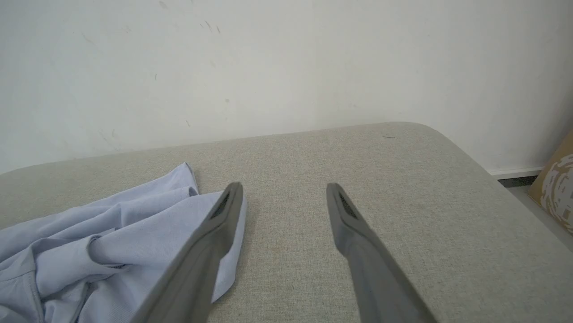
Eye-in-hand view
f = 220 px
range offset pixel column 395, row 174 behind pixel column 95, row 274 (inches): 4
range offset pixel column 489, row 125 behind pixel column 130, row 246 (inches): 14
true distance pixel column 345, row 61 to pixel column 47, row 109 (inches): 31
